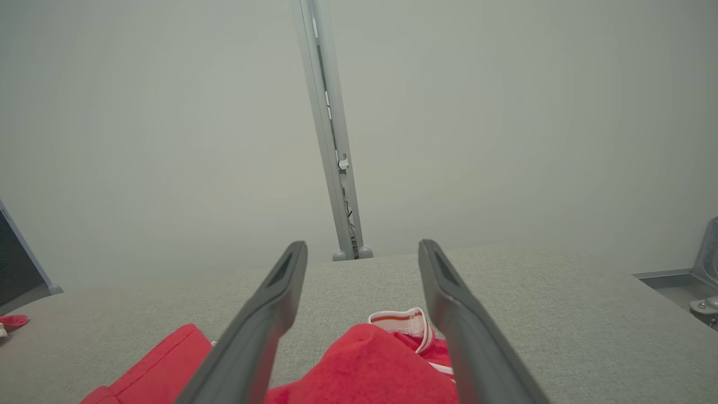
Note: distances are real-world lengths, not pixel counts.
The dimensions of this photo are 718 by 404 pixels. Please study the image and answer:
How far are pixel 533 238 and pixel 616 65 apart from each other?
0.436 m

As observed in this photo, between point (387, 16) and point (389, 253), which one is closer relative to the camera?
point (387, 16)

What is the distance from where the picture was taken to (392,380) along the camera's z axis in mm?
167

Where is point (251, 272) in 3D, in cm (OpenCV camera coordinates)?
(-18.4, 12.0, 47.7)

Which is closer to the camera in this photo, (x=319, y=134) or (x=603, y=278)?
(x=603, y=278)

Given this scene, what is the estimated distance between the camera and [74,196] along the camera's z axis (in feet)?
2.417

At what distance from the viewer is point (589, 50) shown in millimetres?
574

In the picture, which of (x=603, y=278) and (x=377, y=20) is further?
(x=377, y=20)

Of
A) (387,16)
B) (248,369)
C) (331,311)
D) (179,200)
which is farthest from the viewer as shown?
(179,200)

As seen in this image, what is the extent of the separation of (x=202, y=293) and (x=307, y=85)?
0.467m

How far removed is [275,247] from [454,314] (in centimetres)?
74.3

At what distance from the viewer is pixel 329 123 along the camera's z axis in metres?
0.658

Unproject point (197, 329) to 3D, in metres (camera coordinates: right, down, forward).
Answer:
(-0.184, 0.144, 0.312)

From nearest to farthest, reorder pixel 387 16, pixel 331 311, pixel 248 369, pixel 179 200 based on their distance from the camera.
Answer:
pixel 248 369
pixel 331 311
pixel 387 16
pixel 179 200

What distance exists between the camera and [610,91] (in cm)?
60.0

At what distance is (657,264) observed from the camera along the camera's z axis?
2.451 ft

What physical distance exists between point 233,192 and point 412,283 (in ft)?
1.775

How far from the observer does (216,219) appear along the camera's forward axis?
0.745 meters

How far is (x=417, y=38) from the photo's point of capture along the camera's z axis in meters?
0.585

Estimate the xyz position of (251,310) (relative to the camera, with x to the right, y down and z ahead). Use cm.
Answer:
(-2.9, 2.9, 7.4)

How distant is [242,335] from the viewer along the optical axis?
0.067 metres

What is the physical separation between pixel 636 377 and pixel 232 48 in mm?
796

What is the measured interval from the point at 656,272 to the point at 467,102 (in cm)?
75.0
